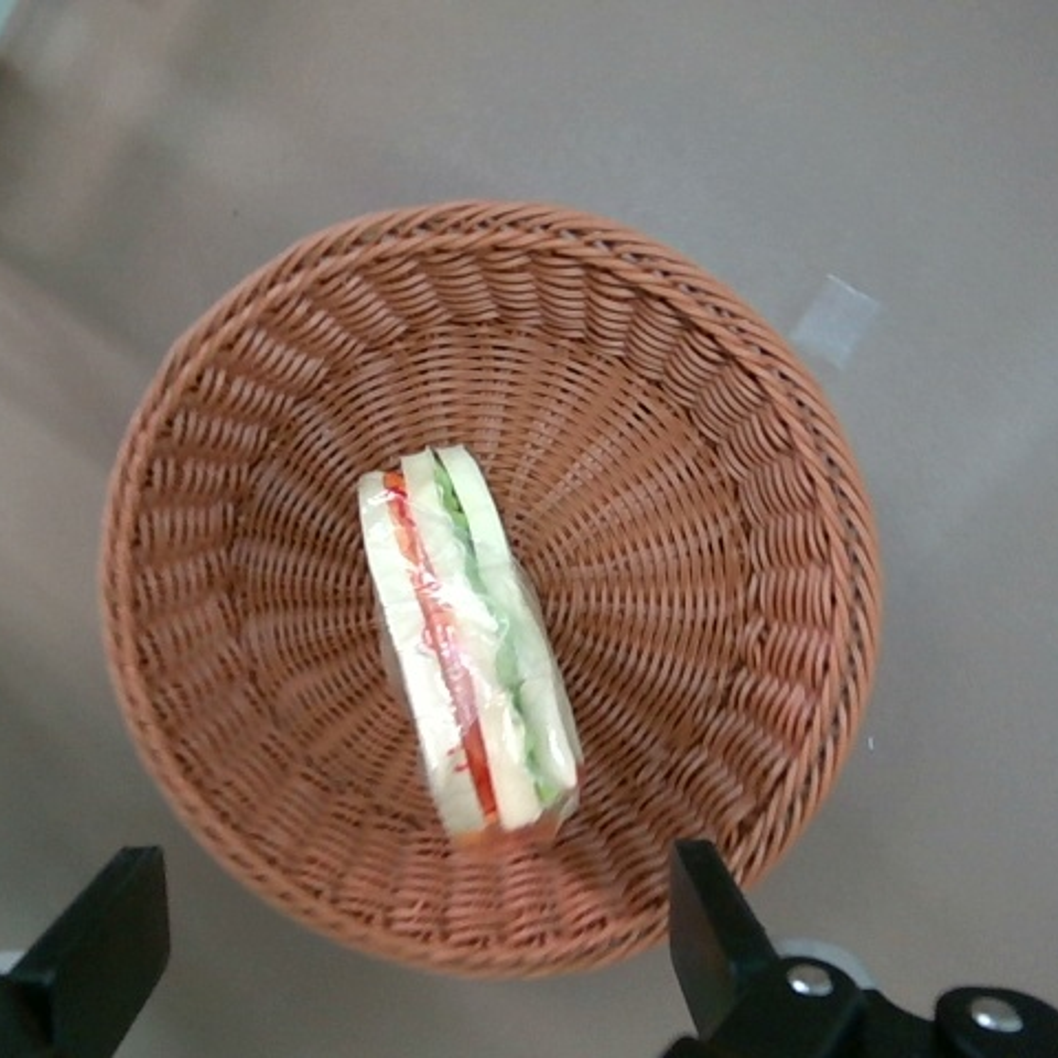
Hey, how wide's the sandwich (millimeters)? No need to be exact. Leave out the unit.
50

Does the basket @ column 691, row 463 measure less than 120 mm from side to side?
no

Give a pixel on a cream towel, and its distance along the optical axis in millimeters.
no cream towel visible

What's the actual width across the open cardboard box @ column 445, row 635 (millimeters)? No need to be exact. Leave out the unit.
open cardboard box not found

